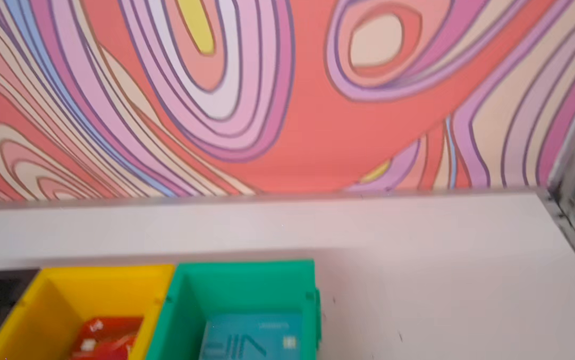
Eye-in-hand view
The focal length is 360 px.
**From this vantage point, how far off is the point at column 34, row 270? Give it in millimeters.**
326 millimeters.

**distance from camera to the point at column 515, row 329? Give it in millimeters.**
312 millimeters.

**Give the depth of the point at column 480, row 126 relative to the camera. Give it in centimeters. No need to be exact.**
43 centimeters.

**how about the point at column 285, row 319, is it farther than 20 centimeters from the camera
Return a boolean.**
True

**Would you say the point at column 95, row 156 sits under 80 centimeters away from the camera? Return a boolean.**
True

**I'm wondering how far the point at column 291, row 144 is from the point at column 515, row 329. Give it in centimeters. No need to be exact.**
32 centimeters.

